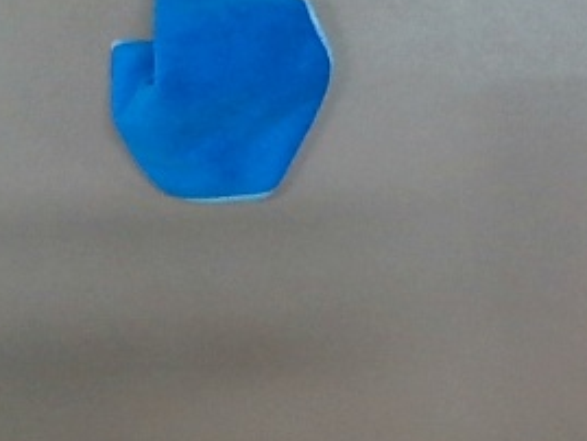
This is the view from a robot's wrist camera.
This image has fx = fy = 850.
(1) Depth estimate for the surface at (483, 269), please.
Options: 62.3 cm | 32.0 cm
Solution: 62.3 cm
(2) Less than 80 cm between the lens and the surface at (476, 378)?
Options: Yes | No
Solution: Yes
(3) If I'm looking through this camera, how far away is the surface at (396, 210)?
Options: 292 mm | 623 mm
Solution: 623 mm
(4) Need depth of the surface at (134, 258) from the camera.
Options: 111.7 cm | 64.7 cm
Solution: 64.7 cm
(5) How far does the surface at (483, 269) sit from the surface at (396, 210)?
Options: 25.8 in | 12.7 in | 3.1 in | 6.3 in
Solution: 3.1 in
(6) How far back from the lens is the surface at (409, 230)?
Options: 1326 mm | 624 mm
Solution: 624 mm
